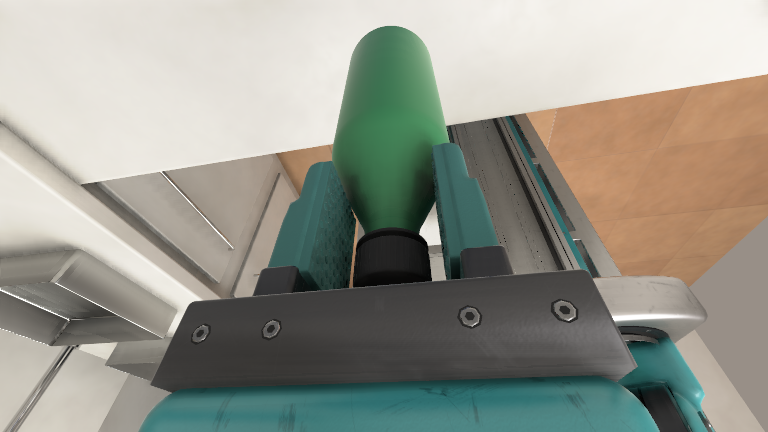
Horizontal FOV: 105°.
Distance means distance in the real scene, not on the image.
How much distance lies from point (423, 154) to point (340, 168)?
0.038 meters

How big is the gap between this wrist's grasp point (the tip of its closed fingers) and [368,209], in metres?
0.018

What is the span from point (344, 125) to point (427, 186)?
4.8cm

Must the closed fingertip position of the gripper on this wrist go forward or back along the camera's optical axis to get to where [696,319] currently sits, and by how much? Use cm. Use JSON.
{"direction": "forward", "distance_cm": 16.2}

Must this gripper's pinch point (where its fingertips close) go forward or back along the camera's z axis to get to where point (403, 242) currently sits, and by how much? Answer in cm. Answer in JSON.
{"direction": "back", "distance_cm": 2.9}

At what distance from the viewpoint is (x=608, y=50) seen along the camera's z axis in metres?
0.417

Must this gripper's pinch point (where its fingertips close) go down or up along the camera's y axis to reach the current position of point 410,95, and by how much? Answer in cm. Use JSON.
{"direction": "up", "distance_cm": 4.3}

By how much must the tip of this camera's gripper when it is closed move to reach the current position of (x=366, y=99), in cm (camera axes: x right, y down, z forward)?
(-1.0, -4.1, 0.7)

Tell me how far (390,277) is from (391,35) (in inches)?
6.25

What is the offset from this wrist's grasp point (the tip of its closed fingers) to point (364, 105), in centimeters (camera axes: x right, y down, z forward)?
(-1.1, -3.7, 0.4)

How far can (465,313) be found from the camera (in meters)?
0.061

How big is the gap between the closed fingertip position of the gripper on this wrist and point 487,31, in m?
0.385

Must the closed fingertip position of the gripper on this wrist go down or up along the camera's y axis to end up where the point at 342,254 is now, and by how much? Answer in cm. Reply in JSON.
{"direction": "down", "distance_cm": 2.8}

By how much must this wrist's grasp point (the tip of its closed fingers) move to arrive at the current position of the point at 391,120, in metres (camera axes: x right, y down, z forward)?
(0.001, -0.028, -0.006)

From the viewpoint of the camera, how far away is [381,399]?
53mm

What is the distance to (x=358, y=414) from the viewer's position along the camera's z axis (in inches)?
2.05

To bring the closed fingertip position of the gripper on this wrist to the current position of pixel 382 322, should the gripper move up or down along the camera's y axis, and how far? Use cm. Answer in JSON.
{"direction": "down", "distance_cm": 3.5}

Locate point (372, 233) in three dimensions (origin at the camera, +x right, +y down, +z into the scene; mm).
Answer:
(-4, 6, 106)

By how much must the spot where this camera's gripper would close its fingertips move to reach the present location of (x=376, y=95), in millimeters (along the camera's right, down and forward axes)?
(-6, -43, 7)

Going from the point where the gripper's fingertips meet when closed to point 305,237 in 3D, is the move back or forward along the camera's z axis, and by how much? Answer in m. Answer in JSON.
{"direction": "back", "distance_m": 0.037}
